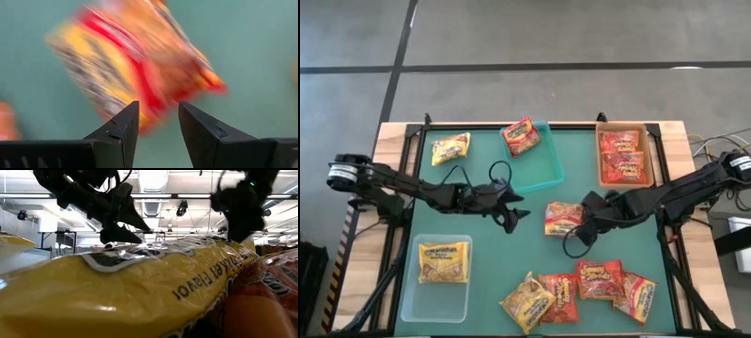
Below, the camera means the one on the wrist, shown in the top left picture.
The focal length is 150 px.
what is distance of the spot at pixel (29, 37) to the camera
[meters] Roughly 0.221 m from the viewpoint.
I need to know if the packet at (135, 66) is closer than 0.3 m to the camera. yes
